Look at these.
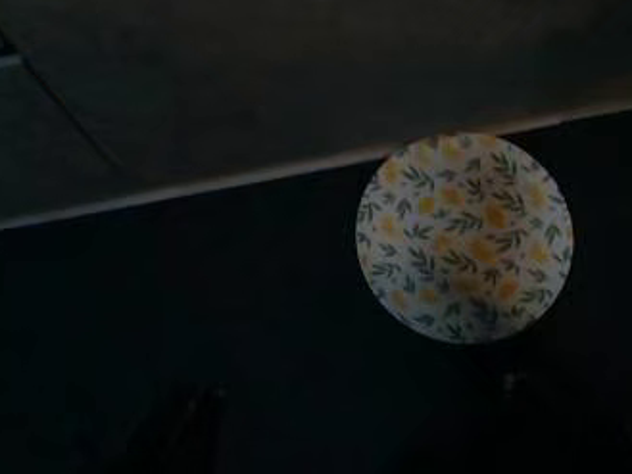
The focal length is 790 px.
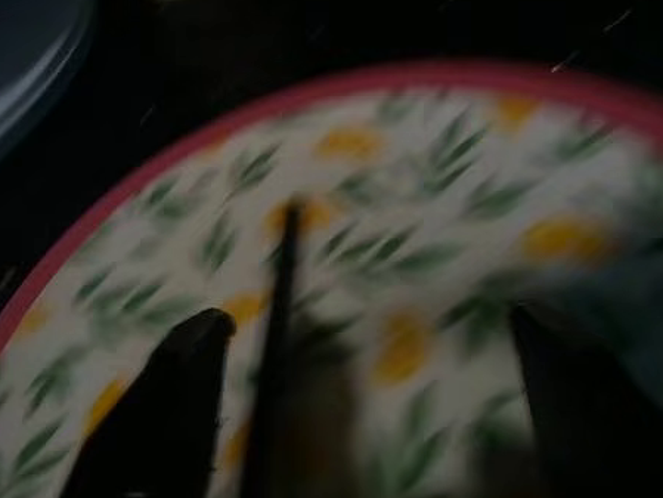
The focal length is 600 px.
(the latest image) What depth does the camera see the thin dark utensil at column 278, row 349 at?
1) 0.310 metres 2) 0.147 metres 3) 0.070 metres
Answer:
2
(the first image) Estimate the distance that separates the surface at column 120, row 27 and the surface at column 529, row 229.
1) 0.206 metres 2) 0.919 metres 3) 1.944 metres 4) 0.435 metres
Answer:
4
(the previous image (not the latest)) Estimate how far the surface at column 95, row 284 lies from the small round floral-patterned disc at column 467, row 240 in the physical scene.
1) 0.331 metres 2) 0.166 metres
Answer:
1
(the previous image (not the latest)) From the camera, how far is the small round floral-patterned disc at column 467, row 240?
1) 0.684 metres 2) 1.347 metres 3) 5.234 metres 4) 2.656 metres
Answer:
1
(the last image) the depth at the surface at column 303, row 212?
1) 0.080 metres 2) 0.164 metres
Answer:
2
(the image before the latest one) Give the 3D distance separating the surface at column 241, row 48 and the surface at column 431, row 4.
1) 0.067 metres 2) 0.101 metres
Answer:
2
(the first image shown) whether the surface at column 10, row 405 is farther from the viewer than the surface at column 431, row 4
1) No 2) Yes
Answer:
2
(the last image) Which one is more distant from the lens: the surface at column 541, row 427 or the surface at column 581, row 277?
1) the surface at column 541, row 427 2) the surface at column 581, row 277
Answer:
2
